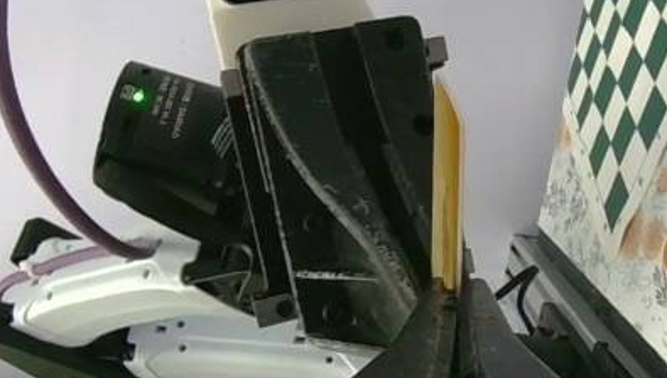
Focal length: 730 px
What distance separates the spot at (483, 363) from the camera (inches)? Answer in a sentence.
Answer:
From the viewpoint of this photo, the spot at (483, 363) is 3.6 inches away.
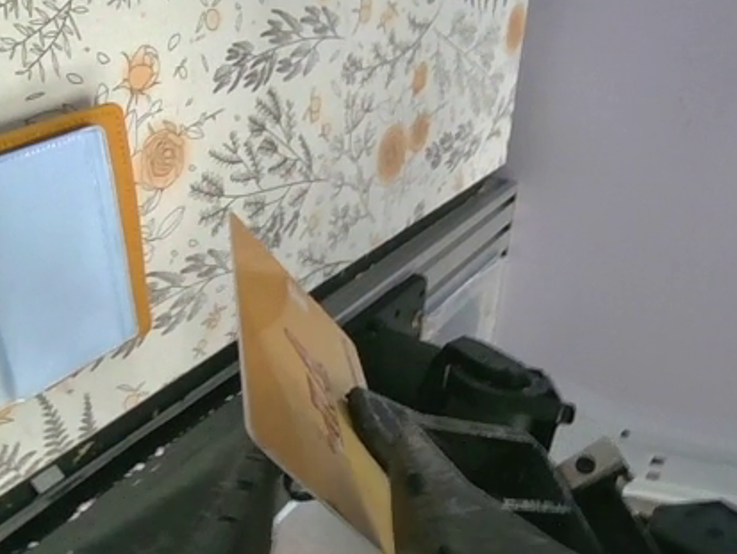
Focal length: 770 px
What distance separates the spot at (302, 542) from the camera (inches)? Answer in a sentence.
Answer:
From the viewpoint of this photo, the spot at (302, 542) is 22.2 inches away.
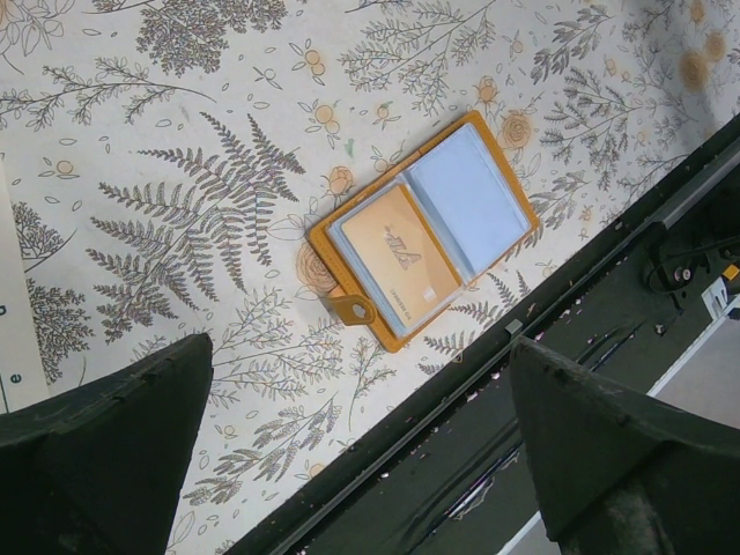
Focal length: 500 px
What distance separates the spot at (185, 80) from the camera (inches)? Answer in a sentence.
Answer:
From the viewpoint of this photo, the spot at (185, 80) is 11.5 inches away.
